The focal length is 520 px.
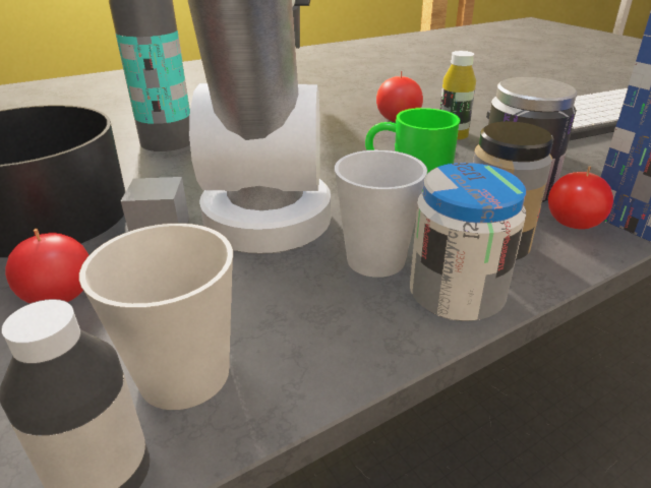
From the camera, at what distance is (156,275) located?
373 millimetres

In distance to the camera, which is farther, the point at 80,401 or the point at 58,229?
the point at 58,229

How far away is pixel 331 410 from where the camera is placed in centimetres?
35.1

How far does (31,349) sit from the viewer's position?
242 mm

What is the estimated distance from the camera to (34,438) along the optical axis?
0.257 metres

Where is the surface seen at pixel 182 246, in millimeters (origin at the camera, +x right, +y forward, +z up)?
(-100, 368, -2)

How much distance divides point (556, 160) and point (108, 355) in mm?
487

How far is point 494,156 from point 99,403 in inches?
13.77

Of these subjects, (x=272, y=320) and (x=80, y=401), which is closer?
(x=80, y=401)

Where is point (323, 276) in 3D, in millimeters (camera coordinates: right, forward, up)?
(-1, 480, -30)

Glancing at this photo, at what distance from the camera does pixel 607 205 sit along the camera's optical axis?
0.511 m

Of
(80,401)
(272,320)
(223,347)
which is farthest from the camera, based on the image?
(272,320)

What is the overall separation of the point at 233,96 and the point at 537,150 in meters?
0.257

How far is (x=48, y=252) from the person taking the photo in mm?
421

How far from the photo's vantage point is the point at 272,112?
17.56 inches

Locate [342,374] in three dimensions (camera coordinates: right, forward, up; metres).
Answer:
(0.012, 0.378, -0.095)

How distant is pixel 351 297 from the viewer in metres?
0.453

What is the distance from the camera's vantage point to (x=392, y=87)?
2.556ft

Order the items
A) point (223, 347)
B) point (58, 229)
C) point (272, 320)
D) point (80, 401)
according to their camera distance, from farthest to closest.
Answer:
point (58, 229), point (272, 320), point (223, 347), point (80, 401)

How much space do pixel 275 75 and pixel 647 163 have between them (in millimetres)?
370

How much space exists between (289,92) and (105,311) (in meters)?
0.243

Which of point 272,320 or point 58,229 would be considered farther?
point 58,229

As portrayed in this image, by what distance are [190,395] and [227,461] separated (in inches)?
2.03
